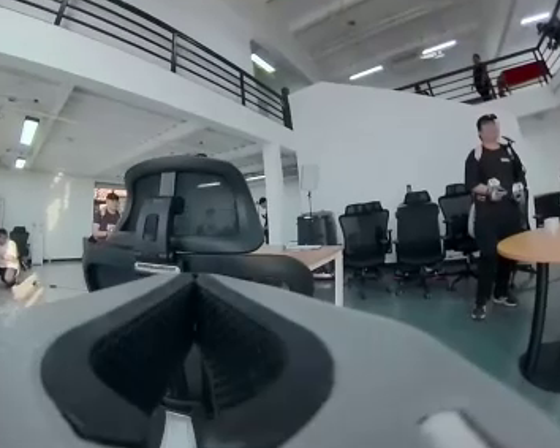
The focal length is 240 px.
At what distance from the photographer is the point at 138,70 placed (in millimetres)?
1637

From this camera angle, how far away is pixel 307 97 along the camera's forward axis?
4454 millimetres

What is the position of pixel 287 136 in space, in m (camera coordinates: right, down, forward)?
(0.185, -1.567, 4.277)

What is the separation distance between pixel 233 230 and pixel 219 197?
0.065 m

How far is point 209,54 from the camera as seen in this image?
2.695m

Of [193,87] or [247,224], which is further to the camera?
[193,87]

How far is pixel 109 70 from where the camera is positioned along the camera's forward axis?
1386 millimetres

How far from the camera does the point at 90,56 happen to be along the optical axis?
1.205m

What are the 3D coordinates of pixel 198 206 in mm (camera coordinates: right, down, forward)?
(-145, -28, 417)

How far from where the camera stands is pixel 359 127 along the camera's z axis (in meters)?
4.044

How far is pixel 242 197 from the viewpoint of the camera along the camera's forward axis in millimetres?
426

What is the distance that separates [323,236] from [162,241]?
351.0cm

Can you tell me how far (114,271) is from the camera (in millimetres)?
416

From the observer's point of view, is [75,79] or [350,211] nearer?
[75,79]

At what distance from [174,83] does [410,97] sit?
146.75 inches

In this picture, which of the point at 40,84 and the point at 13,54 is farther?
the point at 40,84

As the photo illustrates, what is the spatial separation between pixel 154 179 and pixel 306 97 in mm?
4779
